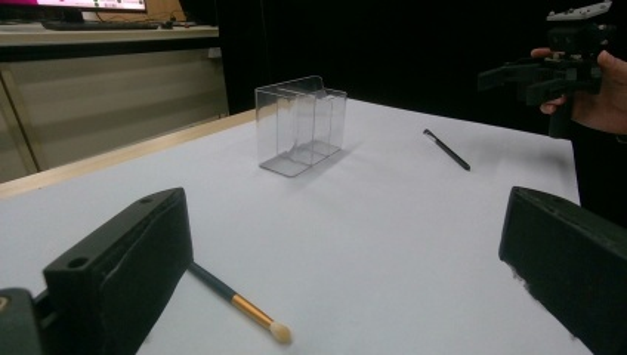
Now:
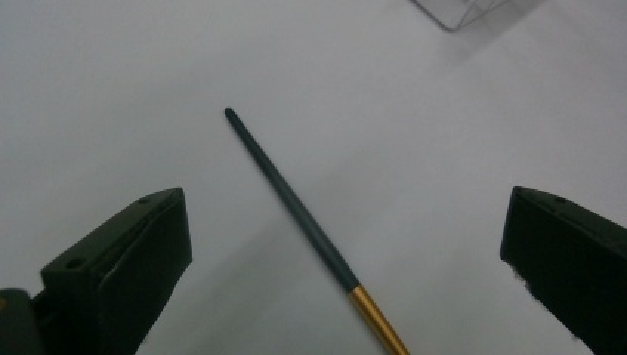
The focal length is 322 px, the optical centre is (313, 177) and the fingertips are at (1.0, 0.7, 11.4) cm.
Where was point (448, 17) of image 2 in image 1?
[289, 171]
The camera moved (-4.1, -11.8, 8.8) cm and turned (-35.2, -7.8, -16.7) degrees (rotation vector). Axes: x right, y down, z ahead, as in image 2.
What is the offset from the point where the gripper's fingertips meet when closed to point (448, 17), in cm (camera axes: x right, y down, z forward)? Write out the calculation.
Same point in image 1: (289, 171)
Lens distortion: small
Without the rotation = (289, 171) rotated by (35.2, 7.8, 16.7) degrees = (371, -58)
Shift in x = 371 - 448 = -77 px
Pixels from centre = 371 - 313 = 58 px
Depth = (focal length * move right - pixels from centre * move ahead) / shift = (322 * (-4.1) - 58 * 8.8) / (-77) = (-1320.2 - 510.4) / (-77) = -1830.6 / (-77) = 23.8 cm
Right of the camera ~ 10.1 cm
Down from the camera ~ -12.0 cm
From the fingertips = (right, down, depth) - fingertips = (10.1, -12.0, 23.8) - (1.0, 0.7, 11.4) = (9.1, -12.7, 12.4) cm
Between the fingers? no
